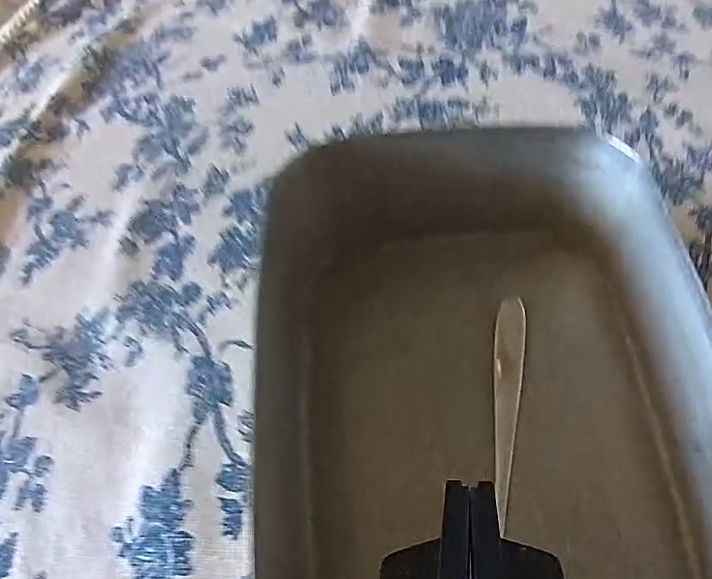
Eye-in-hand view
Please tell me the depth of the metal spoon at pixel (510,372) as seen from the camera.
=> 19.4 cm
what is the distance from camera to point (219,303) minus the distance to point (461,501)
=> 12.1 cm
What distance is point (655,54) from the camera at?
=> 32.0 cm
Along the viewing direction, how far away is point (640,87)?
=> 29.6 cm
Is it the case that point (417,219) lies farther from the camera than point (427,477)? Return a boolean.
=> True
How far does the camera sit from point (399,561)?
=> 9.4 cm
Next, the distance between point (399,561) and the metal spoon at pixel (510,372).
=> 11.2 cm
